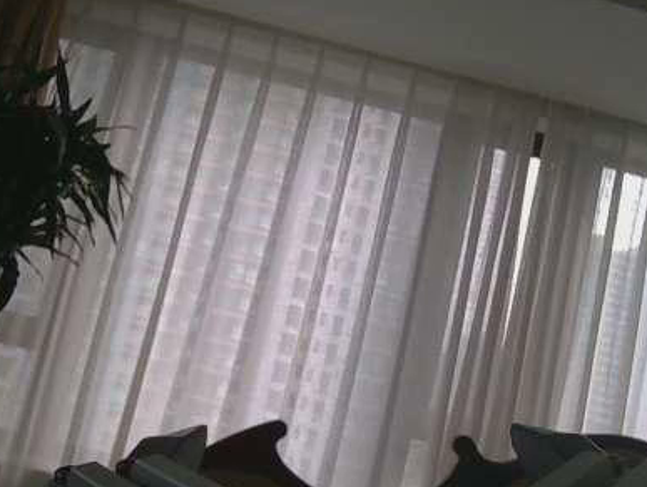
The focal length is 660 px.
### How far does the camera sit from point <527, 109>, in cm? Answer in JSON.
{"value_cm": 275.3}

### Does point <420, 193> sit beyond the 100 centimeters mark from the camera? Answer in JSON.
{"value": true}

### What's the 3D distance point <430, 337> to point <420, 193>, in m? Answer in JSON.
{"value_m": 0.572}

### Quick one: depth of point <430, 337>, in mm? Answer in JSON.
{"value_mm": 2541}

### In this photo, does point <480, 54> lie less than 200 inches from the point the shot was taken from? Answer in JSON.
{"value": true}

